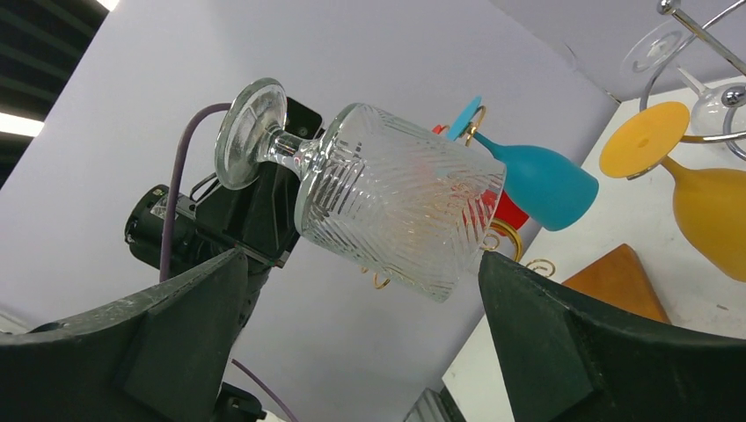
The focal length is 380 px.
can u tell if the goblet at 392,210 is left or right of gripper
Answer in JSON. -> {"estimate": "right"}
